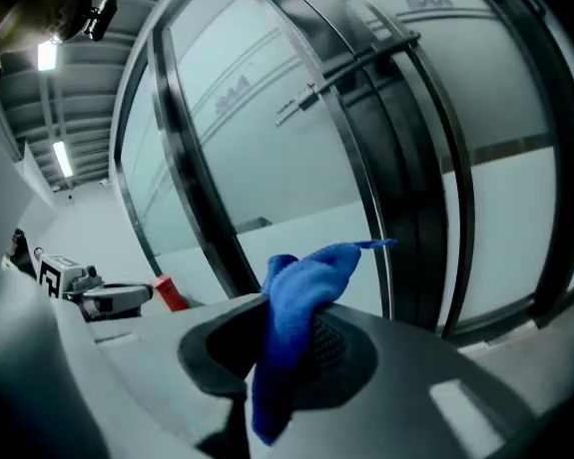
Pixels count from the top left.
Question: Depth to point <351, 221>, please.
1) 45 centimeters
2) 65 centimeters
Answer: 1)

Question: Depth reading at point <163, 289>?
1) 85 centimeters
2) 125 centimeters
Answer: 2)

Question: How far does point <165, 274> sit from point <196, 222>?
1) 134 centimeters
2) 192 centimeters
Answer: 2)

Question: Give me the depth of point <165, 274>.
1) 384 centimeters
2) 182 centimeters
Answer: 2)

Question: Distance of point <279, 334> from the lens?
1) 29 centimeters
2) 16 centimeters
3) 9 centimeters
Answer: 3)

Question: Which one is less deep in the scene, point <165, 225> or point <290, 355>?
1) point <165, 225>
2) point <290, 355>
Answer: 2)

